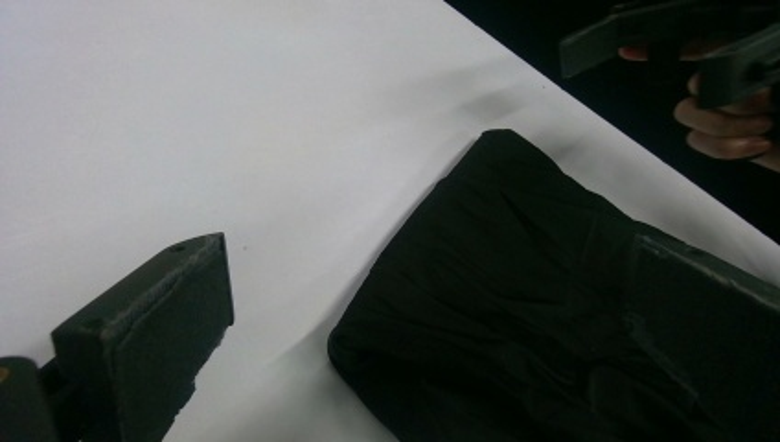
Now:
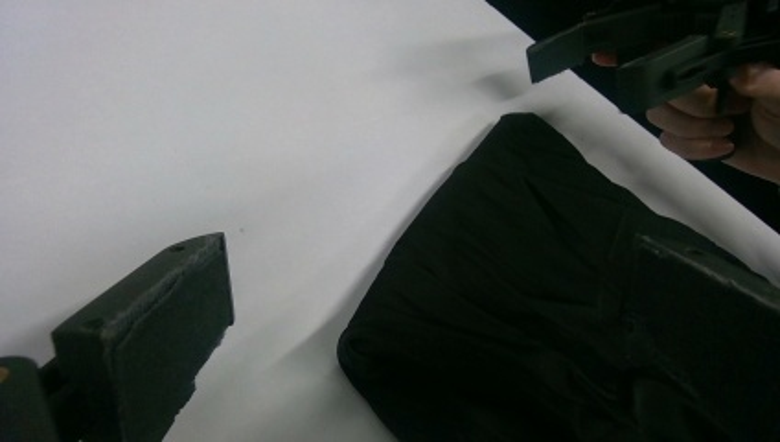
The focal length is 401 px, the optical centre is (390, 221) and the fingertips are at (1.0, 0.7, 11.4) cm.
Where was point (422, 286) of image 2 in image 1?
[402, 291]
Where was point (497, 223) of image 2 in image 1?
[474, 233]
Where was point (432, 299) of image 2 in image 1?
[410, 302]
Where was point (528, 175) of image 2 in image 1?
[504, 188]
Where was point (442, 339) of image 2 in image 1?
[418, 336]
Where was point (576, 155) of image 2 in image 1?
[553, 167]
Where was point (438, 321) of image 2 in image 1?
[416, 321]
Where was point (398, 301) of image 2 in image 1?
[379, 304]
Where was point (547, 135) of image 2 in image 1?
[523, 149]
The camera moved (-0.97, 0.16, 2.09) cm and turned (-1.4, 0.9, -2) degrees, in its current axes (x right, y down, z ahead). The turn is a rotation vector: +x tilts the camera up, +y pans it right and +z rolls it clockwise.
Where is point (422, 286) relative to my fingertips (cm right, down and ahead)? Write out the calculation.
Match in image 1: (402, 291)
Lens distortion: small
With the camera's turn undone = (402, 291) rotated by (1.4, -0.9, 2) degrees = (393, 281)
Disparity in x = 393 - 422 = -29 px
Pixels from centre = 393 - 390 = 3 px
Depth = (focal length · move right - pixels from centre · move ahead) / disparity = (401 · (-0.97) - 3 · 2.09) / (-29) = (-388.97 - 6.27) / (-29) = -395.24 / (-29) = 13.6 cm
Right of the camera = (x - centre x) · depth / focal length = (422 - 390) · 13.6 / 401 = 1.1 cm
Down from the camera = (y - centre y) · depth / focal length = (286 - 221) · 13.6 / 401 = 2.2 cm
Offset = (right, down, depth) - fingertips = (1.1, 2.2, 13.6) - (1.0, 0.7, 11.4) = (0.1, 1.5, 2.2) cm
If I closed now, would that point be between the fingertips? no
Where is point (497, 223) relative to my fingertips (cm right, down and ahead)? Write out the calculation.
Match in image 1: (474, 233)
Lens distortion: small
With the camera's turn undone = (474, 233) rotated by (1.4, -0.9, 2) degrees = (467, 226)
Disparity in x = 467 - 497 = -30 px
Pixels from centre = 467 - 390 = 77 px
Depth = (focal length · move right - pixels from centre · move ahead) / disparity = (401 · (-0.97) - 77 · 2.09) / (-30) = (-388.97 - 160.93) / (-30) = -549.9 / (-30) = 18.3 cm
Right of the camera = (x - centre x) · depth / focal length = (497 - 390) · 18.3 / 401 = 4.9 cm
Down from the camera = (y - centre y) · depth / focal length = (223 - 221) · 18.3 / 401 = 0.1 cm
Offset = (right, down, depth) - fingertips = (4.9, 0.1, 18.3) - (1.0, 0.7, 11.4) = (3.9, -0.6, 6.9) cm
If I closed now, would that point be between the fingertips? no
